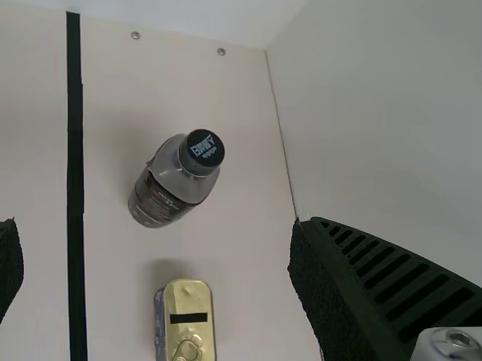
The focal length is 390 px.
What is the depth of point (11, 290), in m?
0.109
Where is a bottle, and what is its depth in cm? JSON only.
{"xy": [164, 190], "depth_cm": 38.2}
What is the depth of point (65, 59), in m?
0.517
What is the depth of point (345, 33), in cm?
50.0
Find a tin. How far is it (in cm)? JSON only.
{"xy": [186, 330], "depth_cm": 41.6}
